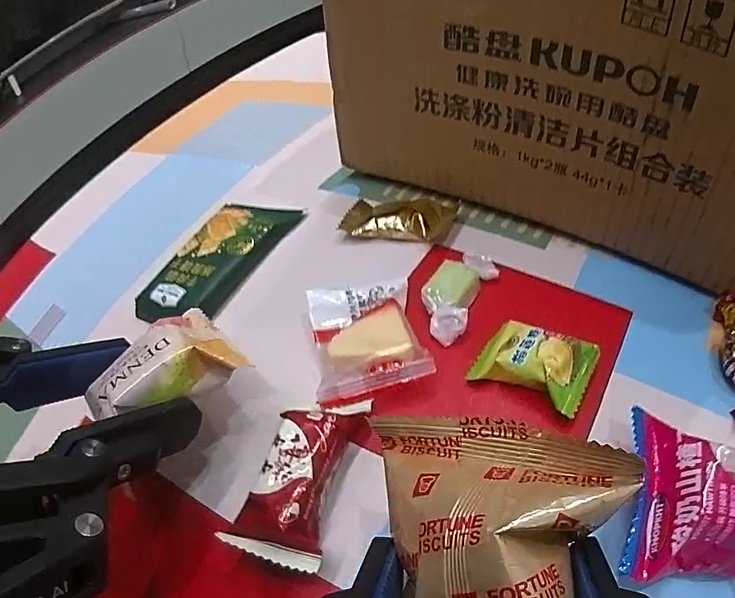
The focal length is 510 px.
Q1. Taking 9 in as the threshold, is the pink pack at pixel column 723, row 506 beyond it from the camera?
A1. Nope

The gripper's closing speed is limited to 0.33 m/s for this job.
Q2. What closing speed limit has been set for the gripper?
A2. The closing speed limit is 0.33 m/s.

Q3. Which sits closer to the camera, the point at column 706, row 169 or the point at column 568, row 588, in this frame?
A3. point at column 568, row 588

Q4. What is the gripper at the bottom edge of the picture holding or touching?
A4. A tan fortune biscuits packet

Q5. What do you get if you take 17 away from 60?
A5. Taking 17 away from 60 leaves 43.

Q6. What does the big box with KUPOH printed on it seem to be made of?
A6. Brown cardboard

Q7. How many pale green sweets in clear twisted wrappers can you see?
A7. There is one pale green sweet in a clear twisted wrapper.

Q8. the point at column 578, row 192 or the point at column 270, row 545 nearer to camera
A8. point at column 270, row 545

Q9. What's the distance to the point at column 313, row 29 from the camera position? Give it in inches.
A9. 62.0

